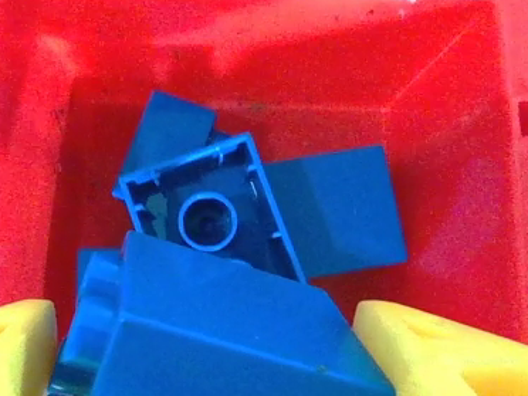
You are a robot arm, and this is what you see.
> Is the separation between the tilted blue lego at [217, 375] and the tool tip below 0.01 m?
nope
